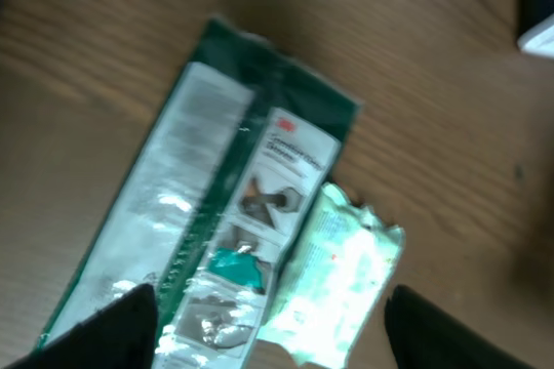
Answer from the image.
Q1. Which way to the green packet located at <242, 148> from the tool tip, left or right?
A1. left

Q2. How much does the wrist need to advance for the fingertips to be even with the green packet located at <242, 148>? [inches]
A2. around 6.3 inches

